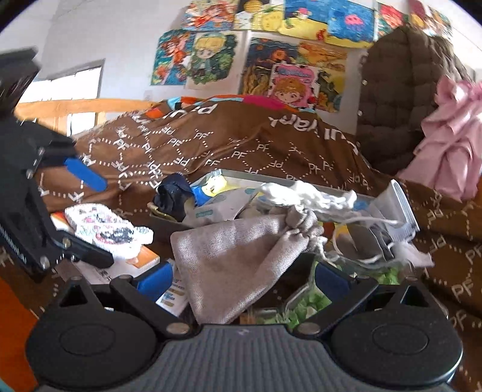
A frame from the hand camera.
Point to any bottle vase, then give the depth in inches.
No bottle vase in view.

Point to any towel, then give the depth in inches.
105,232, 6.9 in

